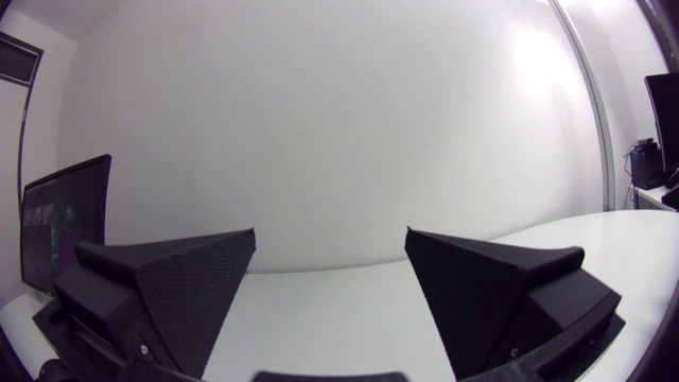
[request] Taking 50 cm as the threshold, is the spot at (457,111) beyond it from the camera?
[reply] Yep
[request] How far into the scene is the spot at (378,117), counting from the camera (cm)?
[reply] 76.5 cm
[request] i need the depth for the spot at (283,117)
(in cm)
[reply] 78.8 cm
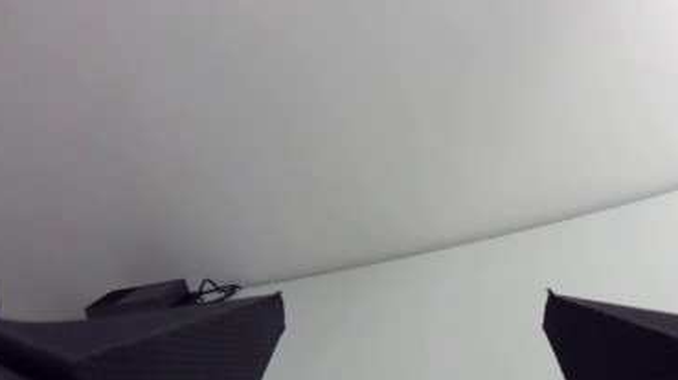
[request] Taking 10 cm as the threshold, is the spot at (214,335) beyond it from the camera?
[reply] Nope
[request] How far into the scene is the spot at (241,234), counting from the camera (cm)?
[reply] 82.9 cm
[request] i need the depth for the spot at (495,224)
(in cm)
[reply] 75.2 cm
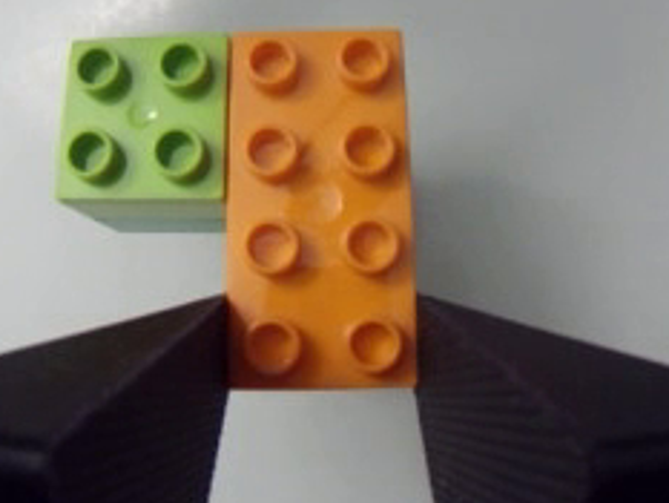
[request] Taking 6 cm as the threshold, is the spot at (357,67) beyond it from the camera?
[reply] Yep
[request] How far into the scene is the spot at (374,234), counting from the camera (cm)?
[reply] 11.2 cm
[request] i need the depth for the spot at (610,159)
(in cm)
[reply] 17.7 cm
